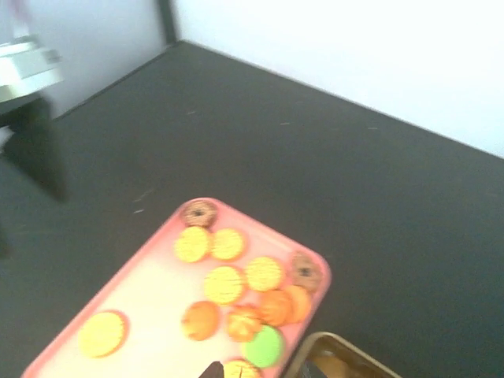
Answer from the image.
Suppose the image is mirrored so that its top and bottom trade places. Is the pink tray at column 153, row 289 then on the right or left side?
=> Left.
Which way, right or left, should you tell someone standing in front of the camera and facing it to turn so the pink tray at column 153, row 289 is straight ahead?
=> Right.
